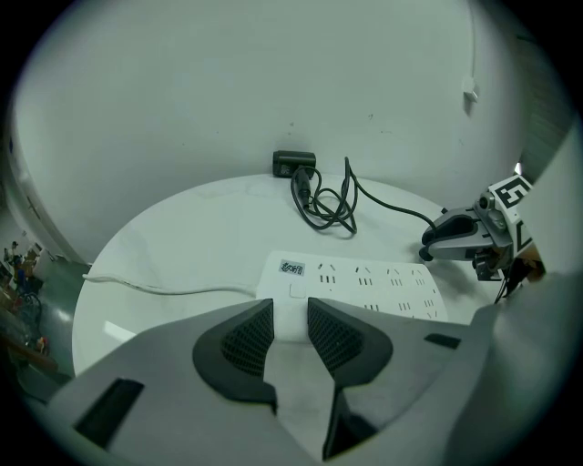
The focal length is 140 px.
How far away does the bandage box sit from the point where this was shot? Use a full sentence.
I can't answer that: there isn't a bandage box in the photo.

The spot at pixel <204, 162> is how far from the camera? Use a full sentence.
The z-distance from the camera to the spot at pixel <204, 162> is 36.9 centimetres.

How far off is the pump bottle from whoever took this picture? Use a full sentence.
I can't spot any pump bottle.

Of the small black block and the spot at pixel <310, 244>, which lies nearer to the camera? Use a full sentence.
Looking at the small black block and the spot at pixel <310, 244>, the camera sits closer to the spot at pixel <310, 244>.

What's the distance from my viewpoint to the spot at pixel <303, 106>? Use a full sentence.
The camera sees the spot at pixel <303, 106> at a depth of 29.6 centimetres.

